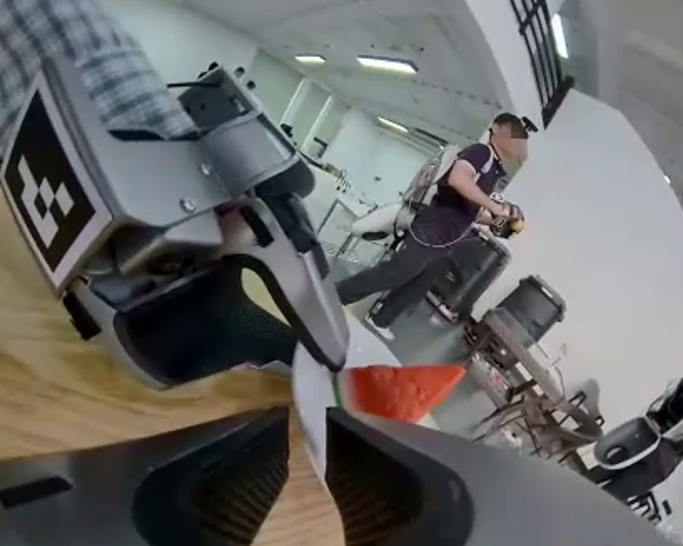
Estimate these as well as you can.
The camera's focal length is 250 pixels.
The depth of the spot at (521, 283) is 2.31m.
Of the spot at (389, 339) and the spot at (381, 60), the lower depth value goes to the spot at (389, 339).
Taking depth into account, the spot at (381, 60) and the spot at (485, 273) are 3.00m apart.
